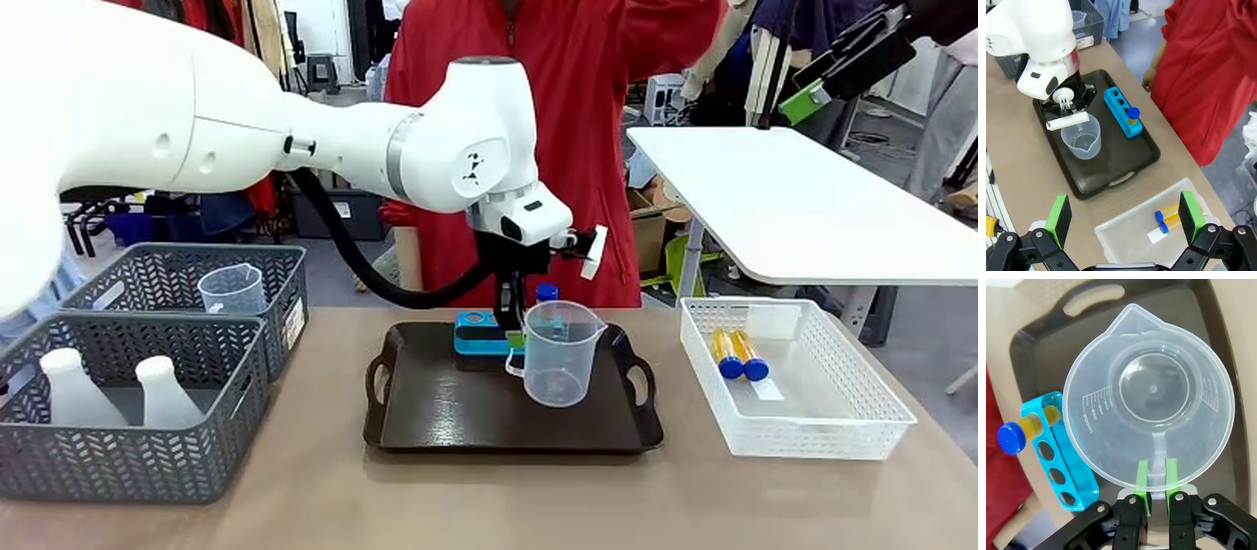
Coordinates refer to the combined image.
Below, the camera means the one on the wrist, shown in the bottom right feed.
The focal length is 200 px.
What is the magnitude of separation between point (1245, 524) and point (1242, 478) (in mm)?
211

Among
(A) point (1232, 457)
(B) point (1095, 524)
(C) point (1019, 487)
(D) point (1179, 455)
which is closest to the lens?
(B) point (1095, 524)

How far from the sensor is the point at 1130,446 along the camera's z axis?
16.1cm

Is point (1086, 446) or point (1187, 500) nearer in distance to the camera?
point (1187, 500)

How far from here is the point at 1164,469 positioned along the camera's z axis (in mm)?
132

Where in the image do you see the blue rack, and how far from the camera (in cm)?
(1066, 465), 25.5 cm

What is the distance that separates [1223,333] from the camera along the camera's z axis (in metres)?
0.196

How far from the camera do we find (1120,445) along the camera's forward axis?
155 mm

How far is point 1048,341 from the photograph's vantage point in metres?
0.276

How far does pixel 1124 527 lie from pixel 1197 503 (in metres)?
0.041

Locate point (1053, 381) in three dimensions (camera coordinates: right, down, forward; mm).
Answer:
(-100, -49, 289)

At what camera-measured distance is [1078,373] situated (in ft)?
0.365

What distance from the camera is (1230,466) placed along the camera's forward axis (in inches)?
10.18

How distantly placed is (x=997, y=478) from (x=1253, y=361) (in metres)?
0.477

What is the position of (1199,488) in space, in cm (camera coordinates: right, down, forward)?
(11.5, 11.1, 27.9)

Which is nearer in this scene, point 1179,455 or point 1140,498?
point 1140,498

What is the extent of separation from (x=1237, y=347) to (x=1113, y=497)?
0.957 feet

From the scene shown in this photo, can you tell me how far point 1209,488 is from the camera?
27.6 centimetres
